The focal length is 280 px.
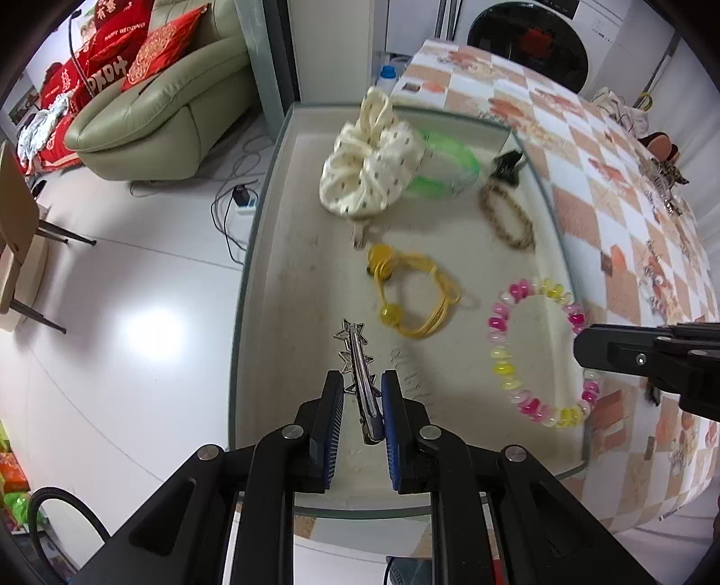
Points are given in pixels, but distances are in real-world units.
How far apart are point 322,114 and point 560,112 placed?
1.300 ft

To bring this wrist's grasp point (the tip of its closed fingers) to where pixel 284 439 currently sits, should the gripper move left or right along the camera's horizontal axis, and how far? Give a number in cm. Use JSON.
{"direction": "left", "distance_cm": 2.4}

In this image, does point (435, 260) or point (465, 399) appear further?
point (435, 260)

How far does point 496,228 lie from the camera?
7.58 inches

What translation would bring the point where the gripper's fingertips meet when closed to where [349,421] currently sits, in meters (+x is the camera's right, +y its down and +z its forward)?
(-0.008, 0.030, 0.018)

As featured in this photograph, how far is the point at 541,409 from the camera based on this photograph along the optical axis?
9.5cm

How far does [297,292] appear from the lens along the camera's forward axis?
0.17 m

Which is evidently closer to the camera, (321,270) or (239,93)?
(321,270)

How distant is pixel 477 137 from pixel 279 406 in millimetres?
280

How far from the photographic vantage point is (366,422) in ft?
0.39

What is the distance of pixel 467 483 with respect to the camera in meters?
0.06

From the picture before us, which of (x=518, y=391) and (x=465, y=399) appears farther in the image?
(x=465, y=399)

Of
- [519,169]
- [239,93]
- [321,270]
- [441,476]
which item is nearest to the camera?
[441,476]

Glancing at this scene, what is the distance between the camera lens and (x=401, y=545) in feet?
0.41

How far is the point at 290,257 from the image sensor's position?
7.05 inches

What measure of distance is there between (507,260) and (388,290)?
3.80 inches

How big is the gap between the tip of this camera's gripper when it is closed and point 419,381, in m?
0.04

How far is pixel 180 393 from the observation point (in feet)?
2.21

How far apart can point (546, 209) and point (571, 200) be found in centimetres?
10.0

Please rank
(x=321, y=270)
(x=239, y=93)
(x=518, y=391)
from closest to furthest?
(x=518, y=391) → (x=321, y=270) → (x=239, y=93)

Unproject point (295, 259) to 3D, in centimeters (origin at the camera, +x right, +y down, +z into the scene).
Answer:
(-4.5, -3.2, 17.9)

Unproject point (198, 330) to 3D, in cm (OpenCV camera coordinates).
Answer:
(-49.7, 7.0, 72.9)

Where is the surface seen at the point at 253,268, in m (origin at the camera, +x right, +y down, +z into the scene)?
(-0.064, -0.023, 0.151)

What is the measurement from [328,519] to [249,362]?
10.7 cm

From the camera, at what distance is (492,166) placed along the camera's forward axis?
0.22m

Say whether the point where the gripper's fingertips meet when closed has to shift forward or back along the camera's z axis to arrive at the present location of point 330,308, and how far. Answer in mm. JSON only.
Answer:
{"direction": "forward", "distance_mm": 38}

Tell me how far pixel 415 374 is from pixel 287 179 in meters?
0.18
